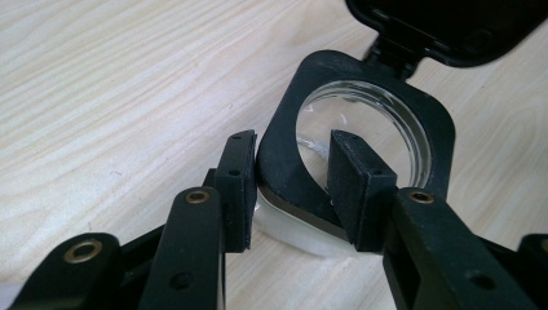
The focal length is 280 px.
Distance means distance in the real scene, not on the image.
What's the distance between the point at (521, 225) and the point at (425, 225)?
I'd say 211 mm.
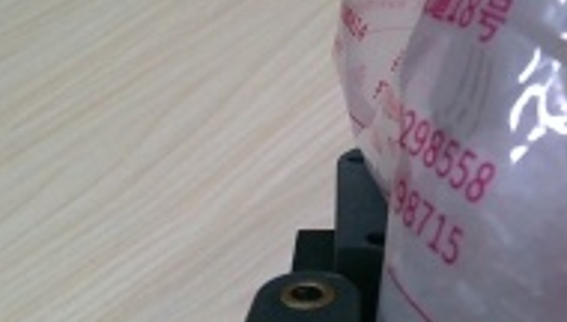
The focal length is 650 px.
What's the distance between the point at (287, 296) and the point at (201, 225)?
I'd say 185 mm.
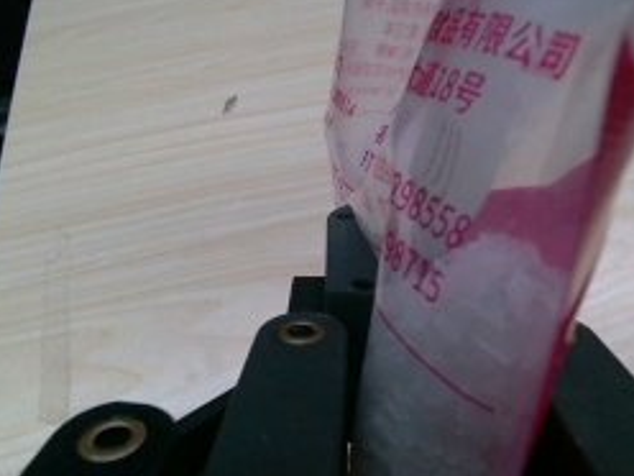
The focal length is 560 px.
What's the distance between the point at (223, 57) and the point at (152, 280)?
I'd say 158 mm.
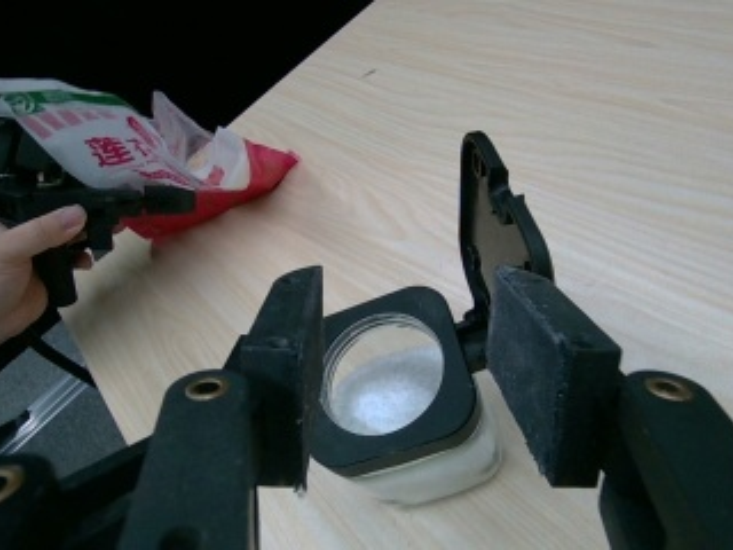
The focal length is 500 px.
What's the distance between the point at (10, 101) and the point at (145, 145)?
I'd say 86 mm.
